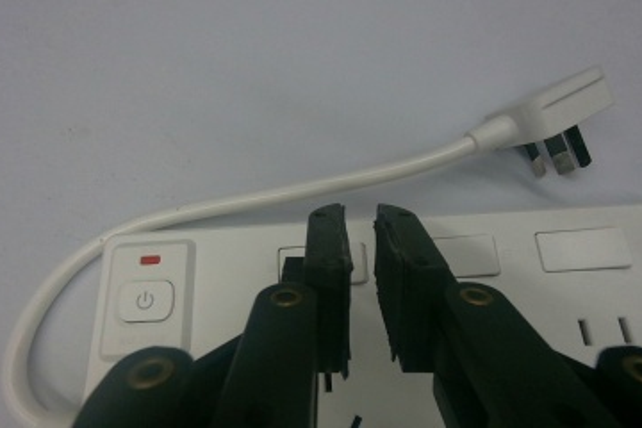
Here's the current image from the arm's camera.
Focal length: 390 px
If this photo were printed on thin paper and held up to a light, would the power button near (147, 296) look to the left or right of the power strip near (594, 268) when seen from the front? Left
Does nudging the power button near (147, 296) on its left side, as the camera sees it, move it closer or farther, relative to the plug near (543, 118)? Closer
